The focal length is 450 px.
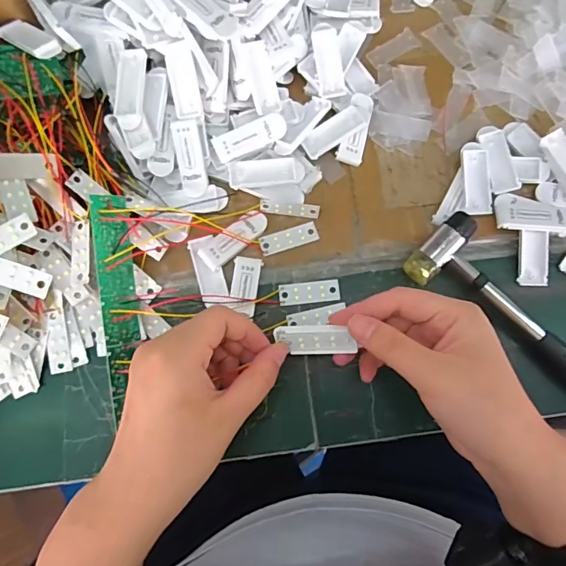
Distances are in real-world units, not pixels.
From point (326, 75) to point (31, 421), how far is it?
1.137 ft

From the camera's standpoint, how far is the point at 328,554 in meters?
0.342

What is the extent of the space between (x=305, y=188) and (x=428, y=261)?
0.111m

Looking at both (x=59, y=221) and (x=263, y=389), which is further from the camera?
(x=59, y=221)

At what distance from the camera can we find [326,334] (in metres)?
0.283

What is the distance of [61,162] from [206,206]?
0.335ft

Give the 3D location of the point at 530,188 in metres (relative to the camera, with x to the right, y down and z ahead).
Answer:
(0.199, -0.076, 0.359)

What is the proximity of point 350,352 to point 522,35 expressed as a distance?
11.92 inches

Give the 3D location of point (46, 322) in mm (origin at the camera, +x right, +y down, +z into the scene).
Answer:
(-176, 29, 346)

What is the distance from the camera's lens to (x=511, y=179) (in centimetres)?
35.0

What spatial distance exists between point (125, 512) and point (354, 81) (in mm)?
342

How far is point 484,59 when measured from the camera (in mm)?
375

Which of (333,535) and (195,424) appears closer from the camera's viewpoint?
(195,424)

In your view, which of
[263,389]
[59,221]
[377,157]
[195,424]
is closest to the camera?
[195,424]

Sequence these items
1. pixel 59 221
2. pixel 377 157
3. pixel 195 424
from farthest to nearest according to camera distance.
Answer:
1. pixel 377 157
2. pixel 59 221
3. pixel 195 424

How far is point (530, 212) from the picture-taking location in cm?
34.3

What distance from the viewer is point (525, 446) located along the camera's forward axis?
0.237 metres

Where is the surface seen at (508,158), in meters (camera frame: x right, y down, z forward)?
(0.179, -0.098, 0.353)

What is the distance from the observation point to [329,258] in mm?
355

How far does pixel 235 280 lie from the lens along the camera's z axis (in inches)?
13.72

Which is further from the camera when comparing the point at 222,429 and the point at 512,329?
the point at 512,329

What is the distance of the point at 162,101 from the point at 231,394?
227 millimetres

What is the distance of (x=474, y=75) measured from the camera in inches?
14.31
